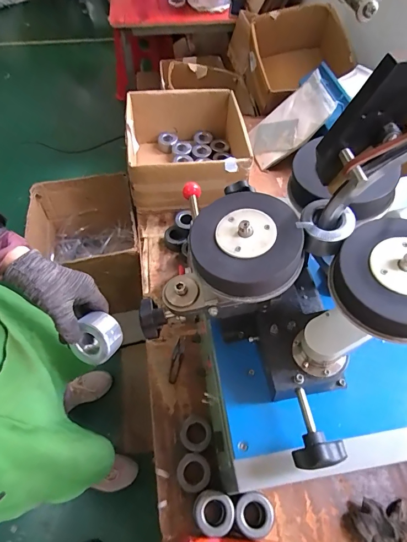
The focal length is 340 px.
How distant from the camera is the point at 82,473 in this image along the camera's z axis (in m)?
0.663

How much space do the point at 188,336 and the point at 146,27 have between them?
4.698 feet

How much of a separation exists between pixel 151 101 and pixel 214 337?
2.655ft

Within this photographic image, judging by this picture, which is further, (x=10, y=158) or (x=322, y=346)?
(x=10, y=158)

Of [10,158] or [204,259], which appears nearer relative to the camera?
[204,259]

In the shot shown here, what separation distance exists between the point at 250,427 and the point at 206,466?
6.63 inches

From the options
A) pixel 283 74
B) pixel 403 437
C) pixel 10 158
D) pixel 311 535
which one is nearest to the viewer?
pixel 403 437

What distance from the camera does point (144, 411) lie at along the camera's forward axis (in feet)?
4.108

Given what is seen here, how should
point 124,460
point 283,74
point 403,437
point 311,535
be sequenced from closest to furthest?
point 403,437 < point 311,535 < point 124,460 < point 283,74

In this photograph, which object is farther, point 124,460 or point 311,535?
point 124,460

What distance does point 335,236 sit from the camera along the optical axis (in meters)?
0.389

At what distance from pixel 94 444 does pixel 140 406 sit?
0.579 meters

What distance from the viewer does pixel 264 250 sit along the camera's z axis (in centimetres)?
39.3

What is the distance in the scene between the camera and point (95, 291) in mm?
457

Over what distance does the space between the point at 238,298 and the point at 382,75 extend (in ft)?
0.842

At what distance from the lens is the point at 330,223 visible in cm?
40.2

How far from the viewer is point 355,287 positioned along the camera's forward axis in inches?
14.10

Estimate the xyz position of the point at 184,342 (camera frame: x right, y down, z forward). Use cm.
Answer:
(-4.2, 16.0, 76.1)

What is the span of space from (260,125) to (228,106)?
0.182 m

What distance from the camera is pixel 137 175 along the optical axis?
0.844m

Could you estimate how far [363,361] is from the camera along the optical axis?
1.726 ft

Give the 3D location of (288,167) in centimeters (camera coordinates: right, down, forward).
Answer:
(26.0, -31.7, 104.6)

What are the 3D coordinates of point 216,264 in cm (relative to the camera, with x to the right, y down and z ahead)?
(1.5, -0.7, 39.0)
